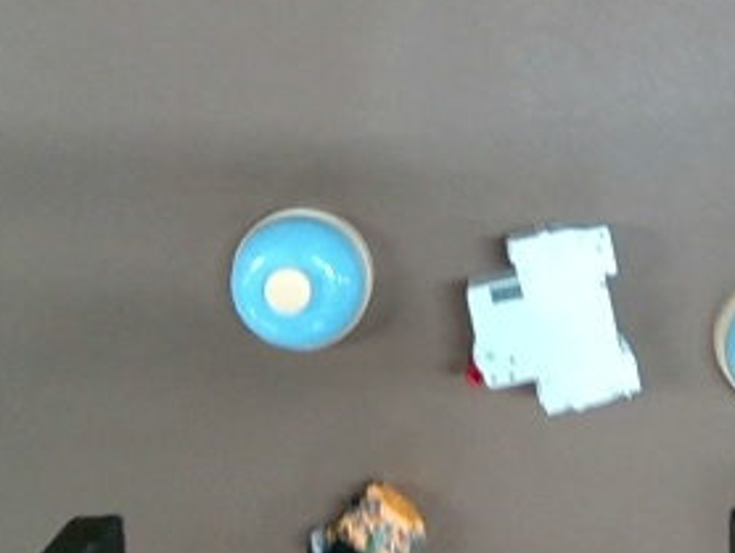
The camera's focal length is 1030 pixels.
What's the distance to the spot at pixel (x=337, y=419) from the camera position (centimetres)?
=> 49.6 centimeters
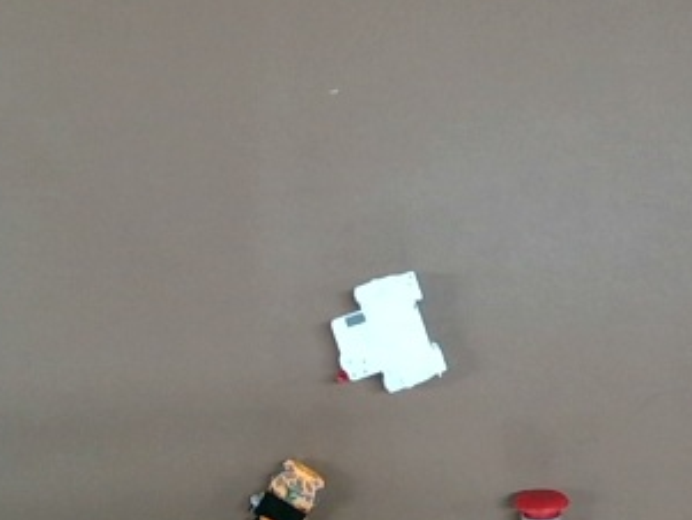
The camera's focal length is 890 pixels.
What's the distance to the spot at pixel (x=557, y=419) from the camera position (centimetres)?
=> 63.9 centimeters
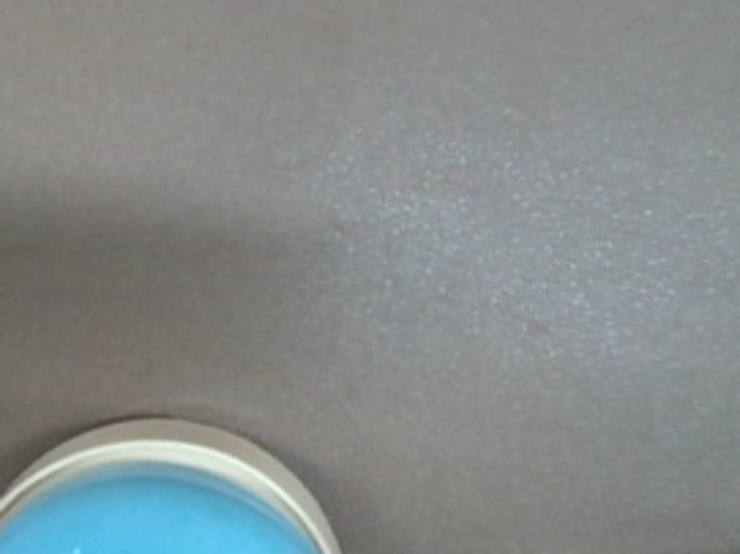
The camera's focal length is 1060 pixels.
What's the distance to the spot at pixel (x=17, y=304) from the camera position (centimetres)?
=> 16.1 centimeters
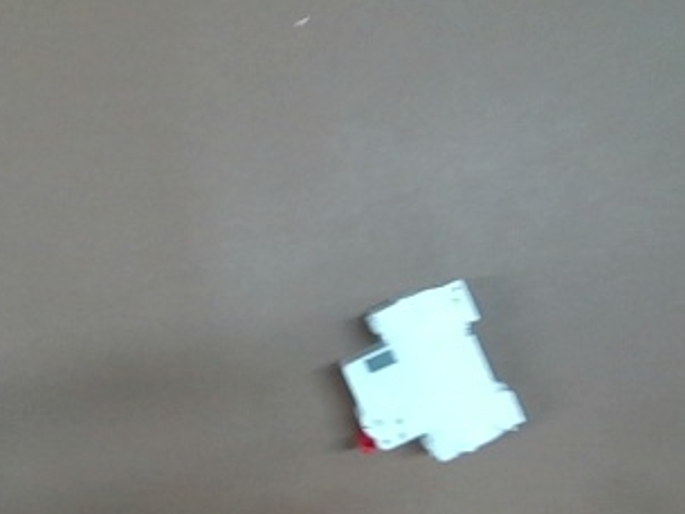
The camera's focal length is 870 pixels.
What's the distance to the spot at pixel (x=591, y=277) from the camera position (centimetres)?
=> 44.3 centimeters
